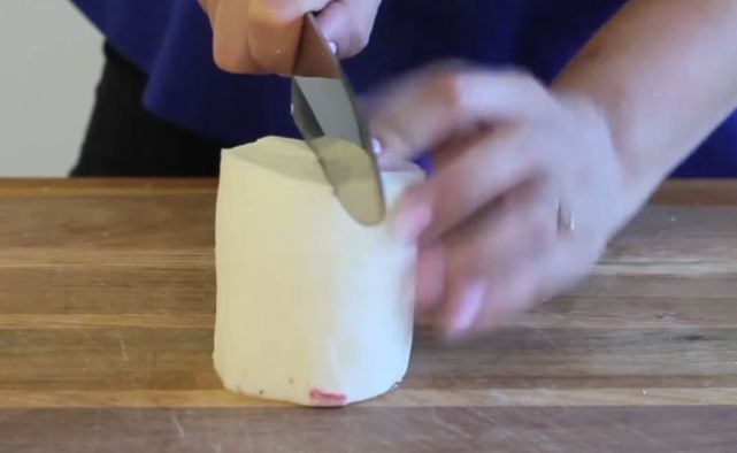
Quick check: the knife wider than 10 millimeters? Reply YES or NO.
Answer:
YES
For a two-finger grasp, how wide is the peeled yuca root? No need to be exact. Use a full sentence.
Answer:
The breadth of the peeled yuca root is about 73 millimeters.
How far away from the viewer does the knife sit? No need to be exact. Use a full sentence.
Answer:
The depth of the knife is 577 millimeters.
